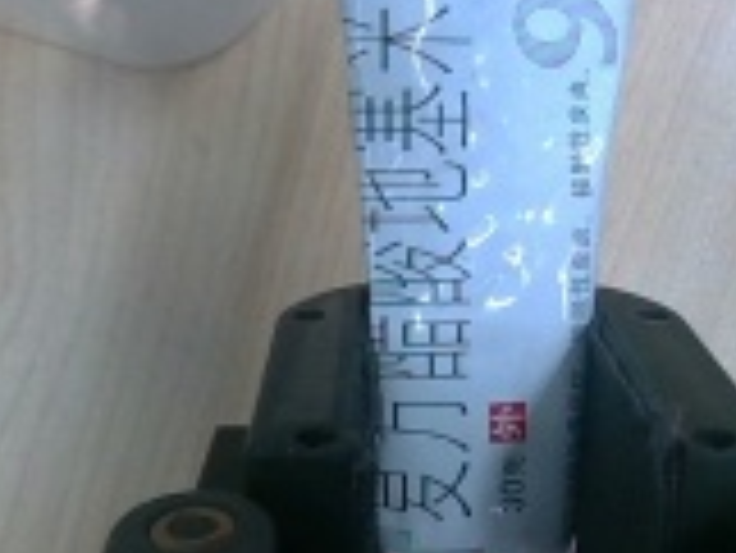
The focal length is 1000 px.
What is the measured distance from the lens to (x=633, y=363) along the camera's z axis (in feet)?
0.289

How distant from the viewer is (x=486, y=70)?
0.085 meters

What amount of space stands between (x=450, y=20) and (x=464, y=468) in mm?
40

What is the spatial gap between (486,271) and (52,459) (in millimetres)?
154

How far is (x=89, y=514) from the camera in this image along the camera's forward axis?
215mm

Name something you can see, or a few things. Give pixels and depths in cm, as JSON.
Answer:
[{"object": "tube", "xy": [486, 276], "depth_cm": 9.0}]

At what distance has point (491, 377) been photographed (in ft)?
0.299

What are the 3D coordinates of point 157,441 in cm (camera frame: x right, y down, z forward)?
(-4.5, 3.6, 21.3)

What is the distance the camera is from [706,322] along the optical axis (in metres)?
0.203

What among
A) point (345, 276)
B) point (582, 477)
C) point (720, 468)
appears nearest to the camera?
point (720, 468)

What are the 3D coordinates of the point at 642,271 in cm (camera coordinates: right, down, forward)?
(5.6, -0.1, 20.4)

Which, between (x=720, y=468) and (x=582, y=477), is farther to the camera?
(x=582, y=477)

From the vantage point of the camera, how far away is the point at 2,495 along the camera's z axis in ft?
0.710

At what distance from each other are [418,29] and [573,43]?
1.3 cm

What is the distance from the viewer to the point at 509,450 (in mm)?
93

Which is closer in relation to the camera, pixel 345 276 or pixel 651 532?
pixel 651 532

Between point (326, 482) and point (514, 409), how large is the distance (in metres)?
0.023

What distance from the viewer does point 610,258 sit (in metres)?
0.204
